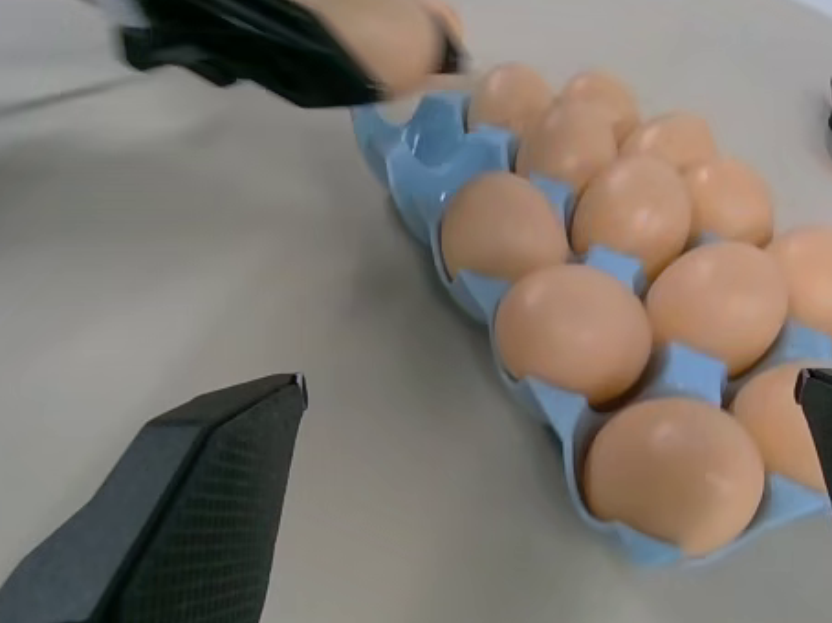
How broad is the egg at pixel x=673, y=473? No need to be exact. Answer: About 4 cm.
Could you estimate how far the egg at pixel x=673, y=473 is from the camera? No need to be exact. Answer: About 18 cm.
